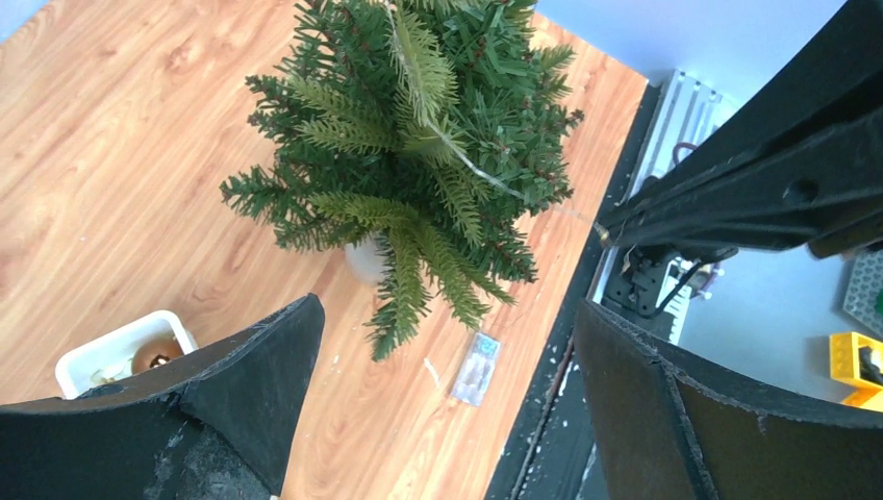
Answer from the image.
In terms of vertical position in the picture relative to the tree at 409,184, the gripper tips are further down.
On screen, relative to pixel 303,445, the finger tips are higher.
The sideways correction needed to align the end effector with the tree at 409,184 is 2 cm left.
